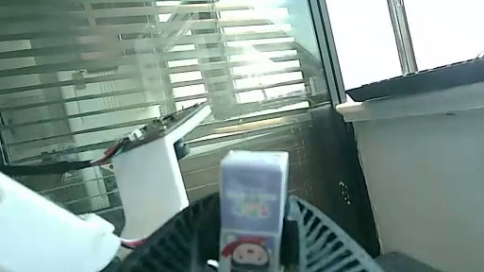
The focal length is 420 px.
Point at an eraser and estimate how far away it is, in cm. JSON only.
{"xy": [253, 239], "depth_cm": 11.2}
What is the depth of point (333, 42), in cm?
74.9
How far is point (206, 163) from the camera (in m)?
0.67
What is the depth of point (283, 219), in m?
0.12
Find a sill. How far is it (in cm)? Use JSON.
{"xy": [455, 76], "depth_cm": 49.3}
